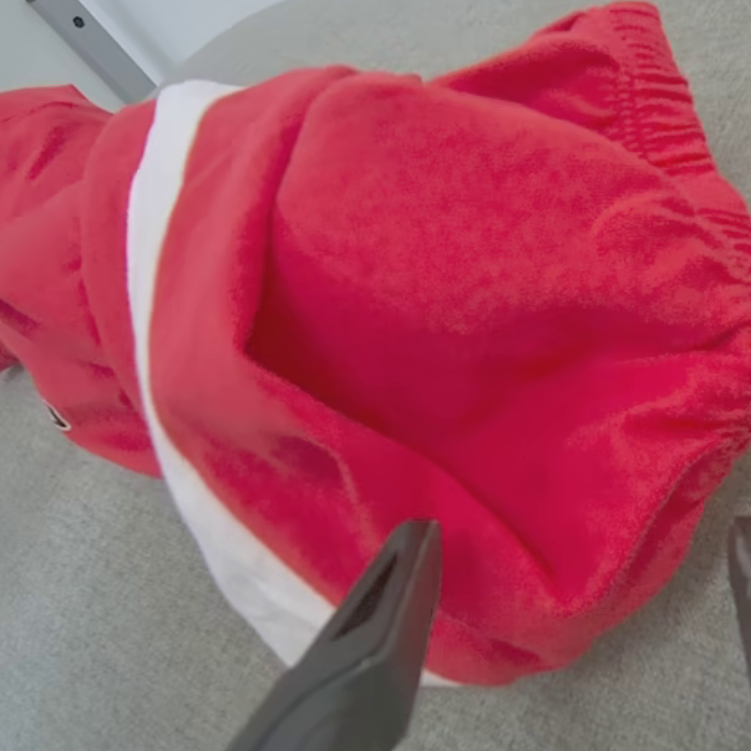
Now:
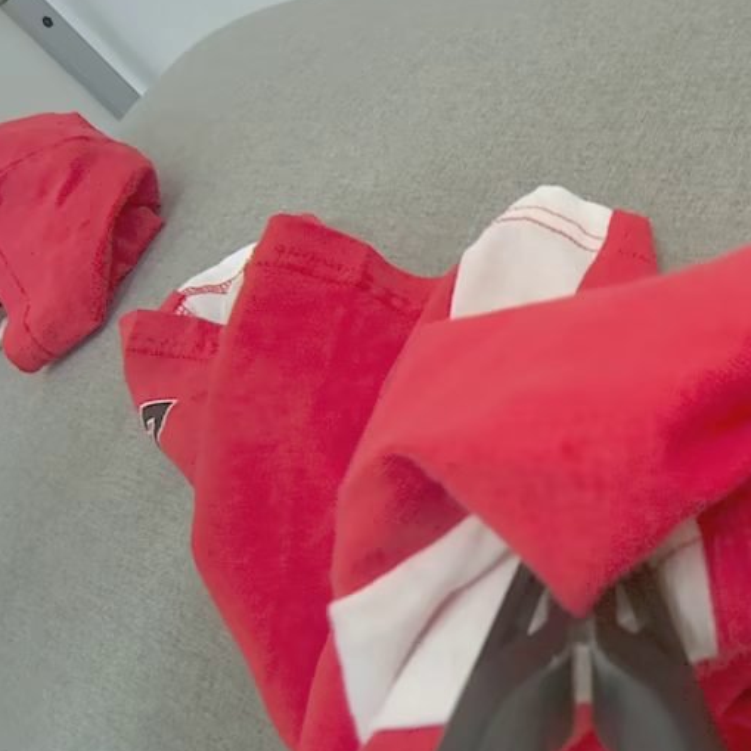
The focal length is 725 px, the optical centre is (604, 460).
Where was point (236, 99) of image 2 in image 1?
[255, 76]
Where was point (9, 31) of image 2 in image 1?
[37, 29]
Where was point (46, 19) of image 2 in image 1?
[77, 20]
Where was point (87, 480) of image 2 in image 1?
[27, 514]
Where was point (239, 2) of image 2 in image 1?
[276, 3]
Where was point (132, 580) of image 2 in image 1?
[60, 653]
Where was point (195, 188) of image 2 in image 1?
hidden
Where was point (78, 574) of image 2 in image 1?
[2, 637]
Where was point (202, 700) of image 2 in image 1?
out of view
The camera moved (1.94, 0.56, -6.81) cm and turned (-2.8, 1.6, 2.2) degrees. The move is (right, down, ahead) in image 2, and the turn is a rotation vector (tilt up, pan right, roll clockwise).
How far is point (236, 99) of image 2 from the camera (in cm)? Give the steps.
Same point in image 1: (255, 76)
Lens distortion: small
With the camera's turn undone = (255, 76) rotated by (2.8, -1.6, -2.2) degrees = (204, 38)
Parallax in y = 38 - 99 = -61 px
Pixels from centre = 38 - 460 = -422 px
Depth = (focal length * move down - pixels from centre * move ahead) / parallax = (725 * 0.56 - (-422) * (-6.81)) / (-61) = (406 - 2873.82) / (-61) = -2467.82 / (-61) = 40.5 cm
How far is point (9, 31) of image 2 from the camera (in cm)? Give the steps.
Same point in image 1: (37, 29)
Lens distortion: too large to triangulate
Estimated depth: about 78.3 cm
